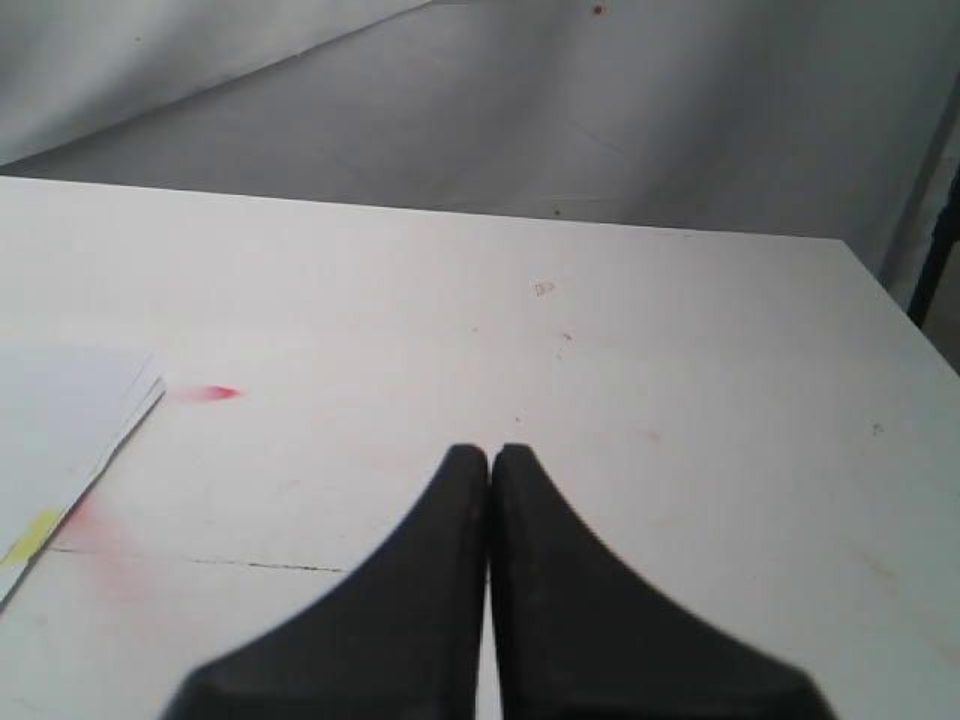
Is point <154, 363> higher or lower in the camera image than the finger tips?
higher
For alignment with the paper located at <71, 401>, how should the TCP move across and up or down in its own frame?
224 mm to the left, 108 mm down
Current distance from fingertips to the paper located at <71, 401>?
371 mm
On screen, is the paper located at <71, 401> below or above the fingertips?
above
